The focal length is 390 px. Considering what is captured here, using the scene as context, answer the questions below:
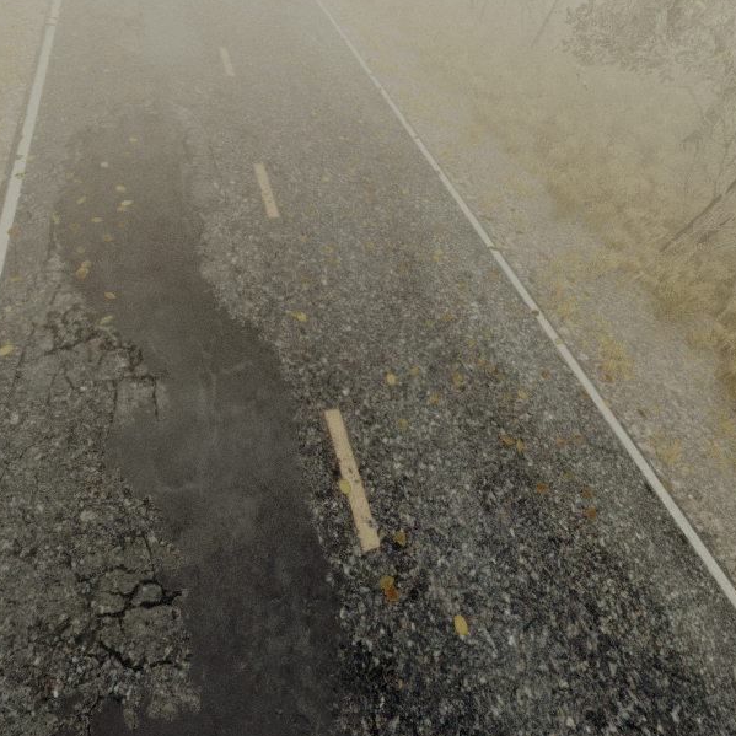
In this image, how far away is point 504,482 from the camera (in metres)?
4.42

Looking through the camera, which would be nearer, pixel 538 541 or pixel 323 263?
pixel 538 541

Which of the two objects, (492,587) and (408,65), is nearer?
(492,587)

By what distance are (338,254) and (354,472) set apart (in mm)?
3366

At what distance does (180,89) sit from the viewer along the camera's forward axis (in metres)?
7.87

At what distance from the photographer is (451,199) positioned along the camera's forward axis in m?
7.54

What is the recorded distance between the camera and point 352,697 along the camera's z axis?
3164 millimetres

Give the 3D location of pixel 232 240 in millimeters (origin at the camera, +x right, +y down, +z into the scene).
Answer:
(-2005, -1894, 5731)

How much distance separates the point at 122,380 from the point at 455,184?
22.7 ft

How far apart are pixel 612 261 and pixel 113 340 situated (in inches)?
305

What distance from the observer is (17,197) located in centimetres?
561

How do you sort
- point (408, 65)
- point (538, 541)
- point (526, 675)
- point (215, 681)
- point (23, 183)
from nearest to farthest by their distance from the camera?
point (215, 681), point (526, 675), point (538, 541), point (23, 183), point (408, 65)

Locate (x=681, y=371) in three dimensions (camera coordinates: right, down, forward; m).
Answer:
(4.91, 0.05, 6.28)

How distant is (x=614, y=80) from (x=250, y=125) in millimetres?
13422

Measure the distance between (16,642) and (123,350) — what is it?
274 centimetres

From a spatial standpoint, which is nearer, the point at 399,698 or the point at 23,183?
the point at 399,698

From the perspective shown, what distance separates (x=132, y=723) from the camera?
2.88m

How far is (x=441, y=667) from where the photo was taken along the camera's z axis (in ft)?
11.1

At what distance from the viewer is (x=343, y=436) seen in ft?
14.3

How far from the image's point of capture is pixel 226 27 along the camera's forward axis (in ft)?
32.6

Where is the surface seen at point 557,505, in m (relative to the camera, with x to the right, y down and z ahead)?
(2.08, 1.51, 4.41)

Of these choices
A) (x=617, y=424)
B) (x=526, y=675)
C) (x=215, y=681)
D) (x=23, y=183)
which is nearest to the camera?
(x=215, y=681)

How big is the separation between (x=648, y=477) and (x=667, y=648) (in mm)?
1795
